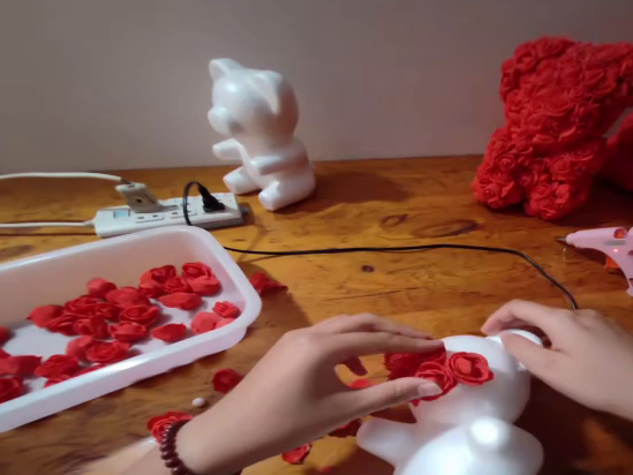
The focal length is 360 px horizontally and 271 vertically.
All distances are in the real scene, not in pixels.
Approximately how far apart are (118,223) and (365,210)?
31.5 cm

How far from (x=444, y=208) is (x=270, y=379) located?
0.45 metres

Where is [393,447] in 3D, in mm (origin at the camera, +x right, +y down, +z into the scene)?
(45, 177, 196)

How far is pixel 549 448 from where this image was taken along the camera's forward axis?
217mm

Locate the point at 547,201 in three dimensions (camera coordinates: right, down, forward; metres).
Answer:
(0.310, -0.070, 0.471)

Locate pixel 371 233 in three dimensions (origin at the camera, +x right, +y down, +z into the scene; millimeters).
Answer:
(76, -7, 511)

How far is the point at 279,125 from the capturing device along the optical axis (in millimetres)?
522

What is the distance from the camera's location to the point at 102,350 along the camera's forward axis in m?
0.37

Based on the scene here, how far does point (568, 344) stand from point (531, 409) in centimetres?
14.2

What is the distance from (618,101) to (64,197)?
0.75m

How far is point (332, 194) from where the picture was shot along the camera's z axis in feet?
2.01

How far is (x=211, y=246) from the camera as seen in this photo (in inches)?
16.02

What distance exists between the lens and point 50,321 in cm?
41.0

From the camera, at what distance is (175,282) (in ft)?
1.44

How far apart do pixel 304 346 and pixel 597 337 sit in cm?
17.6

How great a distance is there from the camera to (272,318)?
40.2 cm

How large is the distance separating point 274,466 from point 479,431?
0.18m

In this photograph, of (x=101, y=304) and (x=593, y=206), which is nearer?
(x=101, y=304)

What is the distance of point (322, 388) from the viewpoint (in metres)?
0.18
